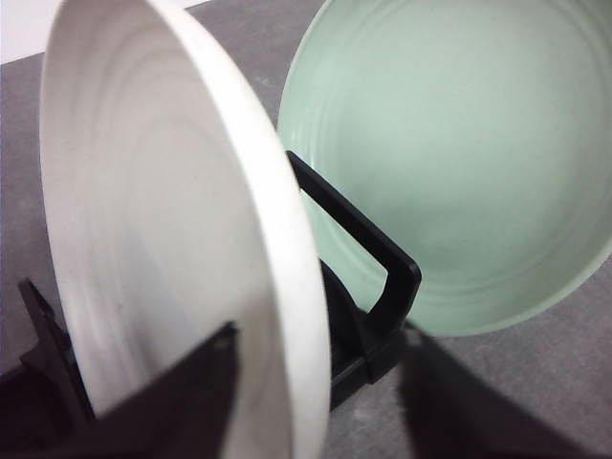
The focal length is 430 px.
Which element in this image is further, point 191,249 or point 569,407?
point 569,407

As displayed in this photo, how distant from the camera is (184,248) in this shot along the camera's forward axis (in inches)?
6.80

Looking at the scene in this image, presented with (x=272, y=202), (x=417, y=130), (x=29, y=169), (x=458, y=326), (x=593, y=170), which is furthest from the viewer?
(x=29, y=169)

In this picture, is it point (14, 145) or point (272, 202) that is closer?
point (272, 202)

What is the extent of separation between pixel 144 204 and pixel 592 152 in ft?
0.650

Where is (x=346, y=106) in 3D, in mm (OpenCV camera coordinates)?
(18, -76, 271)

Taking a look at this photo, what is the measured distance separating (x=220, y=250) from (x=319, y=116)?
0.511 ft

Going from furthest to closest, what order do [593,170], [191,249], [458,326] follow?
1. [458,326]
2. [593,170]
3. [191,249]

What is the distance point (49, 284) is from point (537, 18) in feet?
1.031

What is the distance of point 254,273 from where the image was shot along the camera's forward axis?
0.434 ft

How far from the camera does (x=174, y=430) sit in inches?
3.09

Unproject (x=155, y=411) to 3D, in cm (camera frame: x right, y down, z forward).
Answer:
(-3.0, 3.3, 8.0)

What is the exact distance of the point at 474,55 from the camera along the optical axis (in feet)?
0.733

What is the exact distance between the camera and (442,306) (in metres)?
0.228

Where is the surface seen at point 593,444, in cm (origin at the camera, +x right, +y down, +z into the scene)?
(14.0, 11.0, 22.1)

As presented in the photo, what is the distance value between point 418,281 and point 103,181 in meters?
0.164

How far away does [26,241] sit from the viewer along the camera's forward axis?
0.992 feet

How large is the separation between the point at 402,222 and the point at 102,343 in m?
0.171

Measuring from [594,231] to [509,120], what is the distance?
0.225ft

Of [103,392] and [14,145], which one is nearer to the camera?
[103,392]

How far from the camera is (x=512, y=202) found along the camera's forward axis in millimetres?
215

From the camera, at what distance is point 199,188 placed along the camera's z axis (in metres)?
0.154

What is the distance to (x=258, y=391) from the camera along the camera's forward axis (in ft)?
0.421
